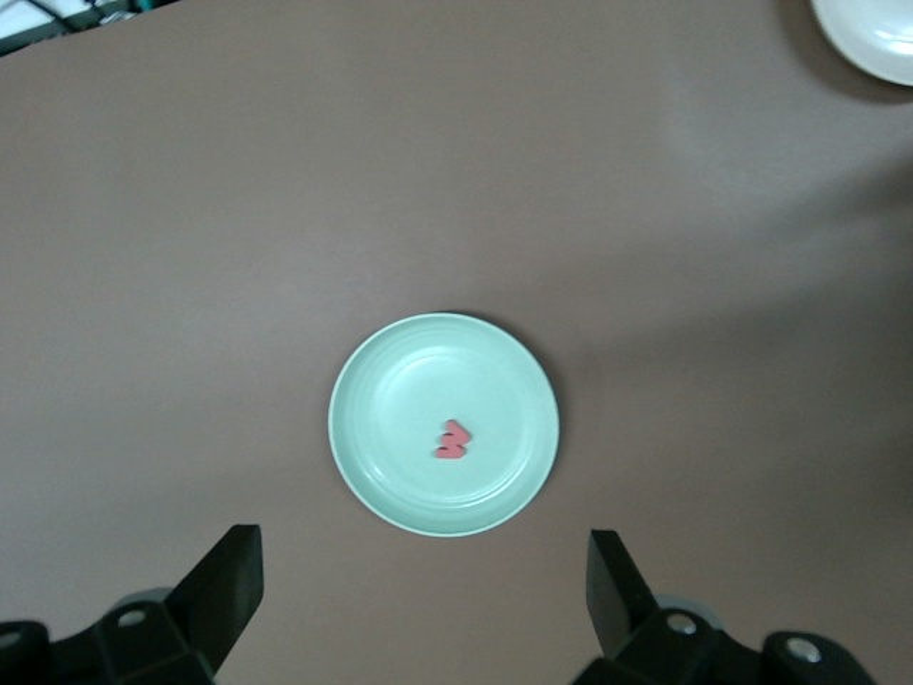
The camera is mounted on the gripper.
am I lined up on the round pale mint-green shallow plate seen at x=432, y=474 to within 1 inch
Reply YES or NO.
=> NO
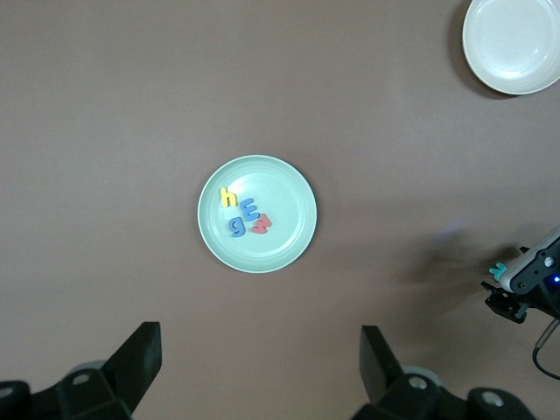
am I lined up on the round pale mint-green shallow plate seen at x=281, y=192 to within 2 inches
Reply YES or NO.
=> NO
